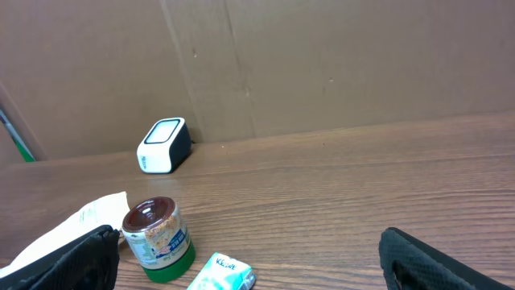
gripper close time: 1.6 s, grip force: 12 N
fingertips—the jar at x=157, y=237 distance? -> approximately 9.3 inches
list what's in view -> A black and white box-like object, a round container with a dark top, a white and teal item, a white cloth or sheet, a green-edged item at the far left, a wooden table, a plain backdrop and two dark gripper fingers.
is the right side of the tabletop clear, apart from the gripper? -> Yes, it's clear.
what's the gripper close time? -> The gripper close time is 1.6 s.
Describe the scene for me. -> A brown wooden table sits against a plain, light brown backdrop. On the left side are a black and white box-like object, a round container with a dark top and green base, a white cloth or sheet, and a small white and teal item near the bottom. Dark gripper fingers show at the lower left and right edges.
